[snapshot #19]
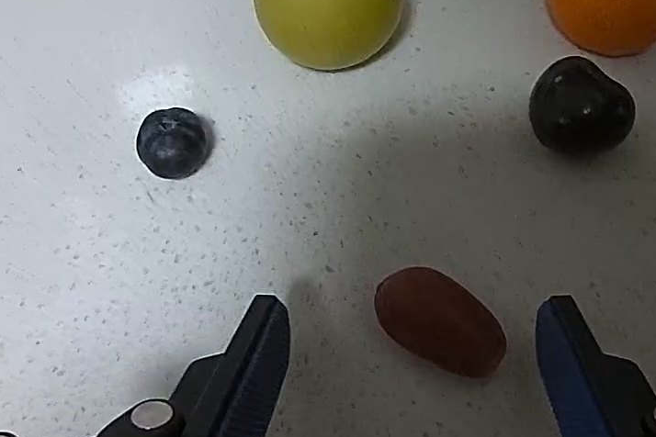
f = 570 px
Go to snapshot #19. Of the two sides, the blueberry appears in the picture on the left.
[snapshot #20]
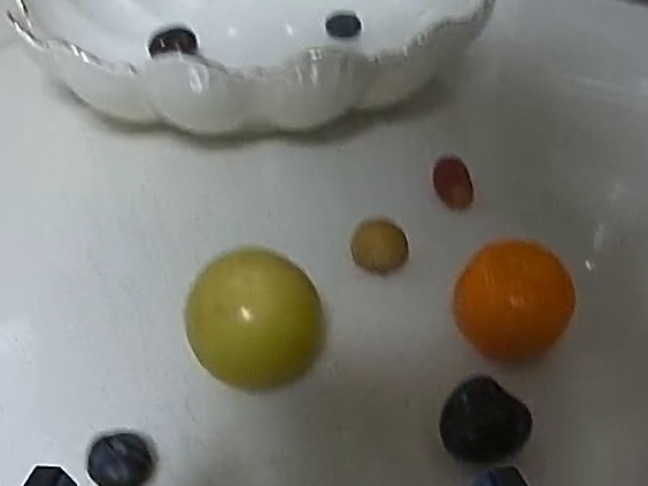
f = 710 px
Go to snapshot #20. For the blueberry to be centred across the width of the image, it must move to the left.
